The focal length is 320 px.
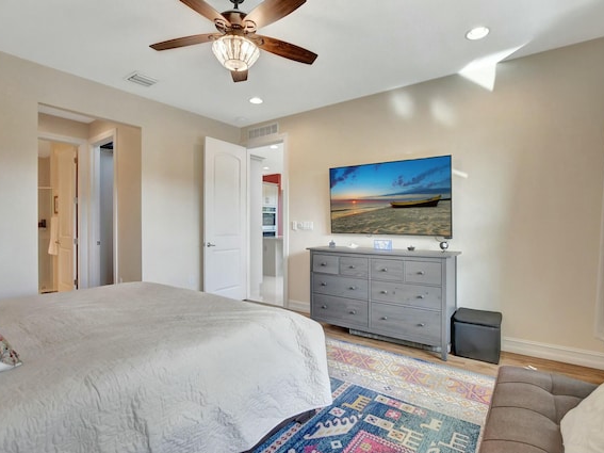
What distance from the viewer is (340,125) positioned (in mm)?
3973

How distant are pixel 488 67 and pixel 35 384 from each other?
381 centimetres

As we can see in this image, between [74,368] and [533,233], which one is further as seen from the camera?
[533,233]

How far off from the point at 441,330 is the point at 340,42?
2571mm

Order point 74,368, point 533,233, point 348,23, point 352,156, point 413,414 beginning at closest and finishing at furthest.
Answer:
point 74,368 < point 413,414 < point 348,23 < point 533,233 < point 352,156

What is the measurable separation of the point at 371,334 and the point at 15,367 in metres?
2.81

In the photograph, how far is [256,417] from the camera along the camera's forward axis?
1546 mm

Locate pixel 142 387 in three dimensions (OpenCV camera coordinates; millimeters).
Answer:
(-587, 592, 1205)

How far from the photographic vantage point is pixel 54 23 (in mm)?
2440

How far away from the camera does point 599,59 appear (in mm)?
2542

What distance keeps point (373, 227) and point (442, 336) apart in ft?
4.45

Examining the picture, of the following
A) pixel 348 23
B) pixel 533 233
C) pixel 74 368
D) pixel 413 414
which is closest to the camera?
pixel 74 368

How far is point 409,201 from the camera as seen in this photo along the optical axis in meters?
3.38

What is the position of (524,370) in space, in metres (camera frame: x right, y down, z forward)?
(1.12, 0.72, 1.59)

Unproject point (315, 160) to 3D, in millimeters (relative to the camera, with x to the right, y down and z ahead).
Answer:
(185, -859, 4192)

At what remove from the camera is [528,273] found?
2.82 metres

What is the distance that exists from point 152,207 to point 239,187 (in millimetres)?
1242

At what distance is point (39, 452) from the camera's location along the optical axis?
3.17ft

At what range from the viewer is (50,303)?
208 centimetres

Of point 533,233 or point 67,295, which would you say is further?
point 533,233

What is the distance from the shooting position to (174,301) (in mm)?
2136

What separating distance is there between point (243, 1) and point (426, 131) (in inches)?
84.3
